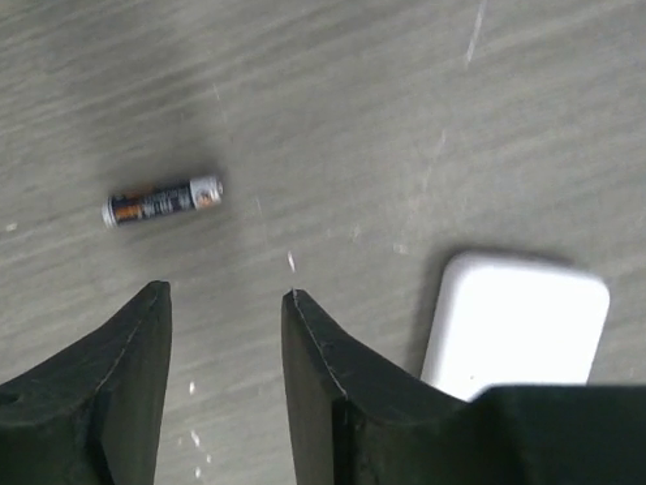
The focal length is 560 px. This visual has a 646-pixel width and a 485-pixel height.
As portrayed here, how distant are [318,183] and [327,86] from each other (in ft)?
0.109

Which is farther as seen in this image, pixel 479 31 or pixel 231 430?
pixel 231 430

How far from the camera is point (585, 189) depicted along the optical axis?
0.213m

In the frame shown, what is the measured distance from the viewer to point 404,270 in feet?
0.696

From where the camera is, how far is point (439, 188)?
0.678ft

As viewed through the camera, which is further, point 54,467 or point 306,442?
point 306,442

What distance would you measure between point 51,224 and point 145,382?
117mm

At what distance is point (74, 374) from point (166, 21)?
0.140 meters

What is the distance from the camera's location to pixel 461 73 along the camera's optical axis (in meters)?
0.198

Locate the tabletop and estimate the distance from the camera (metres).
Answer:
(526, 77), 0.201 metres

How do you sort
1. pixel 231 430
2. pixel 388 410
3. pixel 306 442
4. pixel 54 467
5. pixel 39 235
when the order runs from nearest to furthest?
pixel 54 467 → pixel 388 410 → pixel 306 442 → pixel 39 235 → pixel 231 430

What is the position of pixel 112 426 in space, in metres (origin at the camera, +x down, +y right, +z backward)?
(0.026, -0.029, -0.075)

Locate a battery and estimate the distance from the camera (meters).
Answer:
(162, 200), 0.187 meters

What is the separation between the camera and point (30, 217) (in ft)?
0.630

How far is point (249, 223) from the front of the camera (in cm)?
20.2

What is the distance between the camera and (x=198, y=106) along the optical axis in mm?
190

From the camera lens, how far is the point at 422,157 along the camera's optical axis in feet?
0.667

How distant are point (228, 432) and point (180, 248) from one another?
77 mm

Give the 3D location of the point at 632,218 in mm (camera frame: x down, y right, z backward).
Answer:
(-9, 108, -217)
